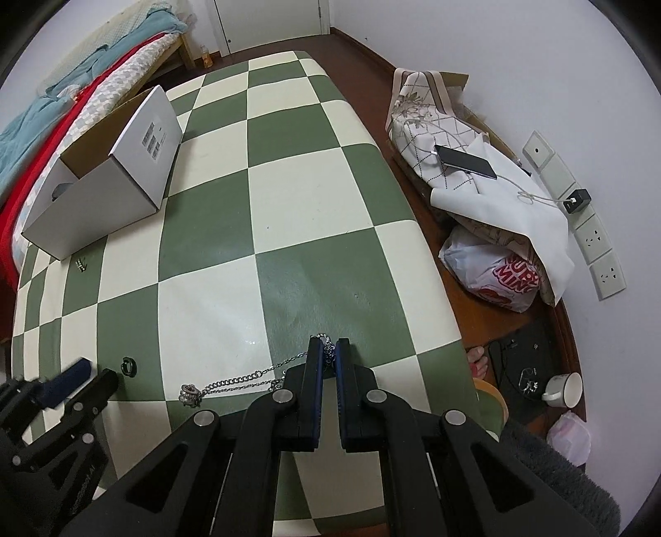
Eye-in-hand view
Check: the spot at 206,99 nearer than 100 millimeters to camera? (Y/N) N
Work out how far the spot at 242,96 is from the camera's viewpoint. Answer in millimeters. 228 millimeters or so.
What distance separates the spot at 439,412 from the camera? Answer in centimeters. Depth: 11.1 centimeters.
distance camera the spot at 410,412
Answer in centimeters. About 6.2 centimeters from the camera.
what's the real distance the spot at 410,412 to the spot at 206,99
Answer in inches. About 14.5 inches.
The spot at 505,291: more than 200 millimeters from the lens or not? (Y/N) Y
